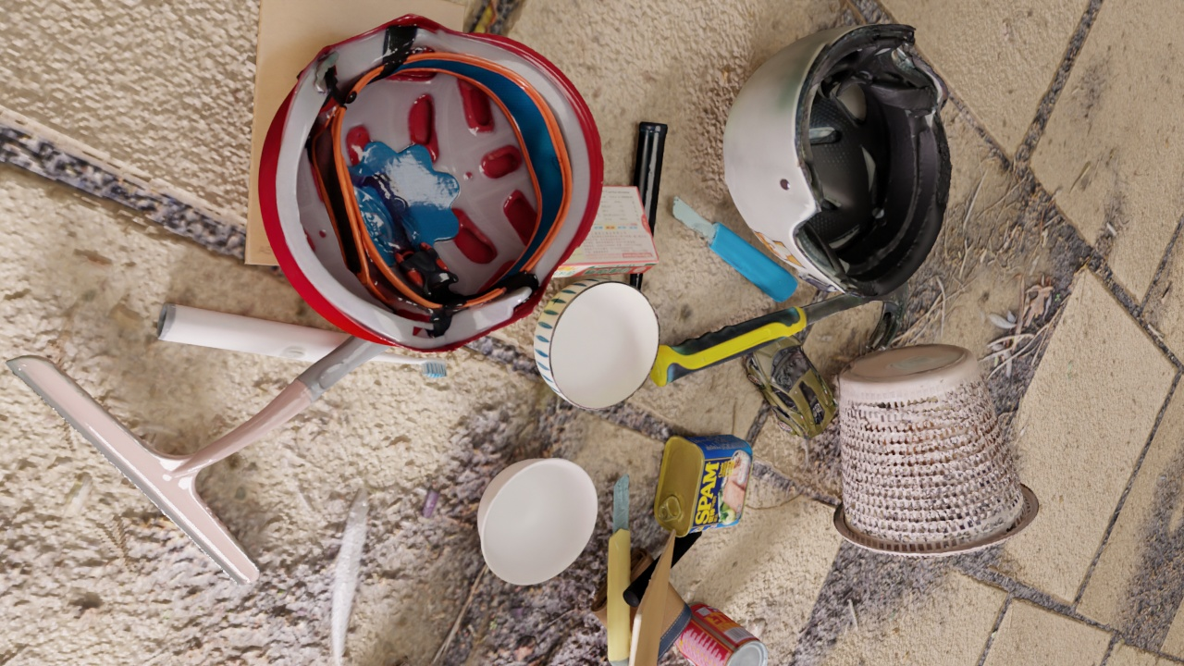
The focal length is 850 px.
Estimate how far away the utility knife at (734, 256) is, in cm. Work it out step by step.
Edge pixels: (673, 201), (792, 294)
Physical span across the view ≈ 15.5 cm
Span in the image = √((792 − 673)² + (294 − 201)²) = 151 px
Depth = focal length × physical span / span in the image = 850 × 15.5 / 151 = 87.3 cm
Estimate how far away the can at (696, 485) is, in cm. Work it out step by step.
Edge pixels: (702, 436), (702, 531)
Physical span across the view ≈ 10.1 cm
Span in the image = 531 − 436 = 95 px
Depth = focal length × physical span / span in the image = 850 × 10.1 / 95 = 90.4 cm
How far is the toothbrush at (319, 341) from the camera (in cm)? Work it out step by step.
Edge pixels: (158, 321), (446, 365)
Physical span across the view ≈ 22.2 cm
Span in the image = √((446 − 158)² + (365 − 321)²) = 291 px
Depth = focal length × physical span / span in the image = 850 × 22.2 / 291 = 64.8 cm
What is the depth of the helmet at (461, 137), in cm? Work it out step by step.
Edge pixels: (256, 182), (602, 182)
Physical span across the view ≈ 24.1 cm
Span in the image = 602 − 256 = 346 px
Depth = focal length × physical span / span in the image = 850 × 24.1 / 346 = 59.2 cm
